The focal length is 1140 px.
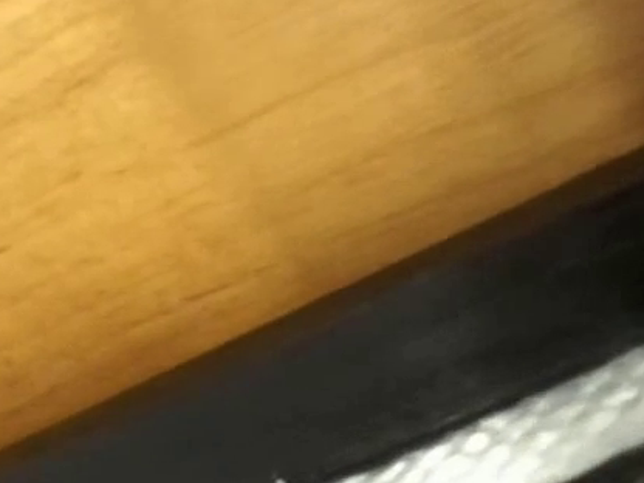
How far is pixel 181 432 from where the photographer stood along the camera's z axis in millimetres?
207

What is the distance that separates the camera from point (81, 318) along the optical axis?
0.905ft

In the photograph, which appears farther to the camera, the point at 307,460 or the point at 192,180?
the point at 192,180

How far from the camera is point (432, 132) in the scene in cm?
23.1

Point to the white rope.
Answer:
(486, 465)

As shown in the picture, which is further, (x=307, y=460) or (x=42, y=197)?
(x=42, y=197)

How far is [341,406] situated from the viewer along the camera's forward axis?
0.639 ft

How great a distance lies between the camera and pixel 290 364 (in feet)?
0.64

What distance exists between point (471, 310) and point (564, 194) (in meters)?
0.02

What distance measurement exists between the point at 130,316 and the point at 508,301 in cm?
11.8

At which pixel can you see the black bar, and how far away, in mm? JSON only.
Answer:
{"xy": [424, 358], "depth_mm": 186}

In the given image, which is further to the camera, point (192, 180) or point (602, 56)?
point (192, 180)

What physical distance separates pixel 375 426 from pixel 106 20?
102 mm

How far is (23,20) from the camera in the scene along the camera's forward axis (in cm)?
24.8

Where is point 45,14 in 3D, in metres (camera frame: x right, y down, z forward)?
(-0.053, -0.044, 0.246)

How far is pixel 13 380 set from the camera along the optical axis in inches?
11.38

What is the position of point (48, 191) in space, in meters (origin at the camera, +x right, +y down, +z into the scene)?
(-0.057, -0.010, 0.264)

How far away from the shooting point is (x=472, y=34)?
0.725 feet

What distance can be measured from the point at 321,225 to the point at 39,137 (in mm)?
62
